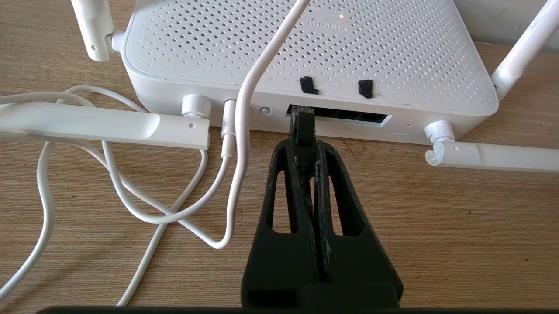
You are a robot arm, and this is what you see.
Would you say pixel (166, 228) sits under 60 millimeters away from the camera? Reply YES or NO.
NO

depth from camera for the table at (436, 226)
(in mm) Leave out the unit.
146

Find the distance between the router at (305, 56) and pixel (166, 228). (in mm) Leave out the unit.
103

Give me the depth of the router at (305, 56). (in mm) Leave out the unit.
138

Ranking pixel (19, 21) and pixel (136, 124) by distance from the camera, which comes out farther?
pixel (19, 21)

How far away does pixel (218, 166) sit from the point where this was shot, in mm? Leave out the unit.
143

